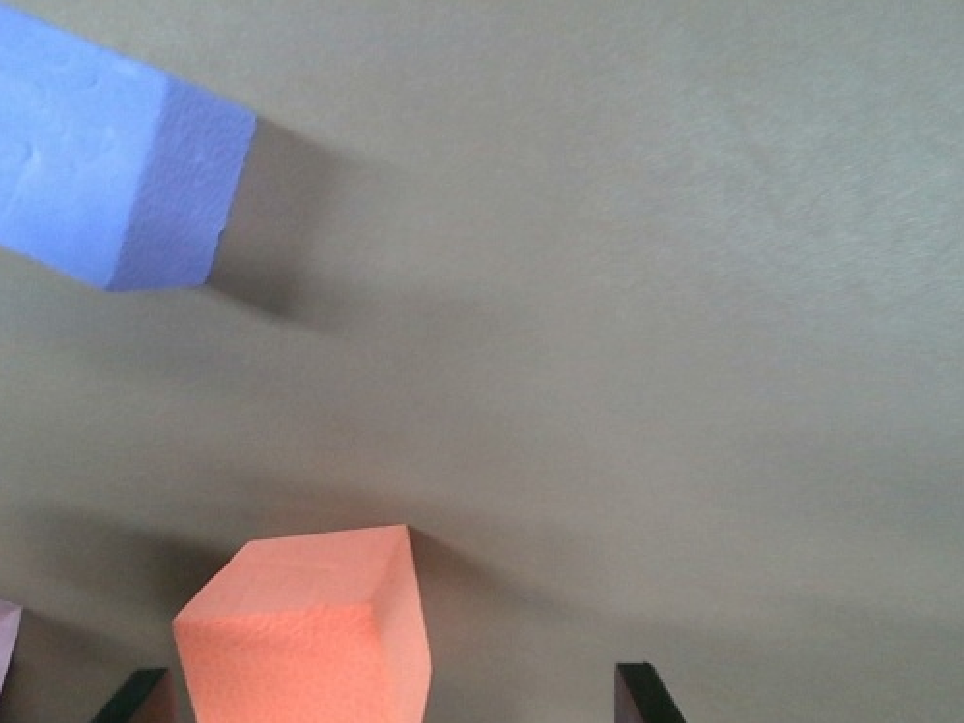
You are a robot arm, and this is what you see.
[request] For a person facing the camera, which one is on their right, the orange block at pixel (302, 646) or the light blue block at pixel (70, 153)?
A) the light blue block
B) the orange block
[reply] A) the light blue block
[request] For the quickest grab of the light blue block at pixel (70, 153), should the gripper parked at the right or left edge of the picture be used?
A) right
B) left
[reply] B) left
[request] Reading the photo as a north-up map, which of the light blue block at pixel (70, 153) or the orange block at pixel (302, 646) would you reach first when walking in from its northern edge?
A) the orange block
B) the light blue block
[reply] B) the light blue block
